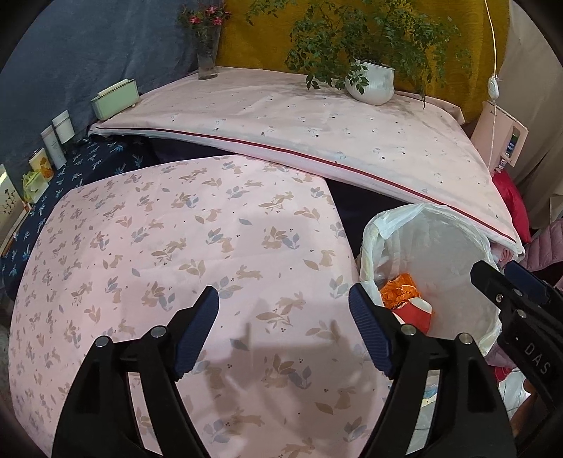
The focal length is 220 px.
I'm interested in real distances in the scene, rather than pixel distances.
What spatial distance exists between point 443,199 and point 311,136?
0.834 ft

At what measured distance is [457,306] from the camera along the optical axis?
0.904 ft

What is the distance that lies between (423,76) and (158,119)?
32.23 inches

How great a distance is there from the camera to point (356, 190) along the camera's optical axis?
352 mm

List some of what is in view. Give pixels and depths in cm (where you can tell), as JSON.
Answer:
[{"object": "pink rabbit-print cloth", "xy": [169, 247], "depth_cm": 25.4}, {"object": "white pot", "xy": [373, 85], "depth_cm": 48.8}, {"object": "trash bin", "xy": [457, 247], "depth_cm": 28.0}, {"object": "pale green box", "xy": [114, 98]}, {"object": "raised pink board", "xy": [317, 123], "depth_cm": 41.4}, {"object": "glass vase", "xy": [208, 53]}]

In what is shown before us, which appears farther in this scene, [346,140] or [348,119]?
[348,119]

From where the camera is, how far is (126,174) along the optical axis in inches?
14.50

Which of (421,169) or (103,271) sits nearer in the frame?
(103,271)

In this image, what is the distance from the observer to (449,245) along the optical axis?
294 millimetres

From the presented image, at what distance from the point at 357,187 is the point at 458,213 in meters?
0.19

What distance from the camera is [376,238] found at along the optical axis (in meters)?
0.25

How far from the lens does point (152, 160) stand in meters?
0.67

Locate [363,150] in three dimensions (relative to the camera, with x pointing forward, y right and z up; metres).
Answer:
(0.344, 0.142, 0.137)

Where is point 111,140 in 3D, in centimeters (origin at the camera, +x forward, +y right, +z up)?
(56.9, -63.6, 33.0)

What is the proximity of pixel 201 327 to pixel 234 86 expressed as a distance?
79.7 centimetres

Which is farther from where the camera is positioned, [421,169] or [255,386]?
[421,169]

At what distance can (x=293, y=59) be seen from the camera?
51.6cm

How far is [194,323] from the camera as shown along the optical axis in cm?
7.6
